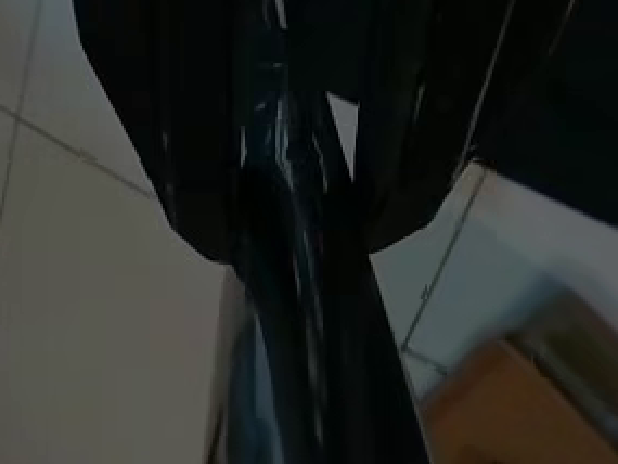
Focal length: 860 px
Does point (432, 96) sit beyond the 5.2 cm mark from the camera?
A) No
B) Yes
B) Yes
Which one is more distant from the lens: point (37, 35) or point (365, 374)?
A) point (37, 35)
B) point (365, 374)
A) point (37, 35)
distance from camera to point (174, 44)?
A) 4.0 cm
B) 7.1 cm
B) 7.1 cm
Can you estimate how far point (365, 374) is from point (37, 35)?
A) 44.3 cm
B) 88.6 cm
B) 88.6 cm
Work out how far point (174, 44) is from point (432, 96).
2.3 cm.
